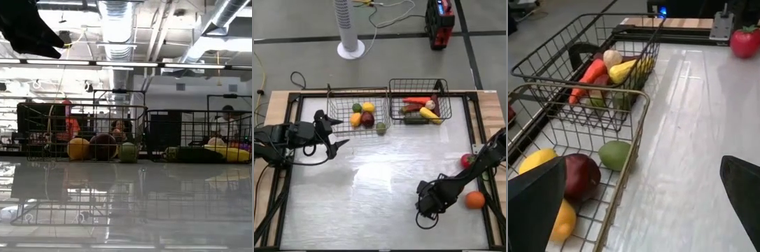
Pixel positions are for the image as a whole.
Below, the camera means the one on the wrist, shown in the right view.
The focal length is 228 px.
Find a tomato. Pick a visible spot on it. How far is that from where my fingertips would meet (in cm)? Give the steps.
Where the fingertips would meet: pixel (643, 167), depth ≈ 11.0 cm
Tomato: pixel (746, 41), depth ≈ 52.2 cm
Ahead = object depth − fingertip depth = 52.2 − 11.0 = 41.2 cm
Right of the fingertips ≈ 27.7 cm
Down from the fingertips ≈ -22.2 cm
Straight-line distance = √(ahead² + right² + down²) = √(41.2² + 27.7² + (-22.2)²) = 54.4 cm
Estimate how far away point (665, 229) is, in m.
0.297
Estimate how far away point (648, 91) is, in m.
0.515
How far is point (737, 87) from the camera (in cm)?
48.2
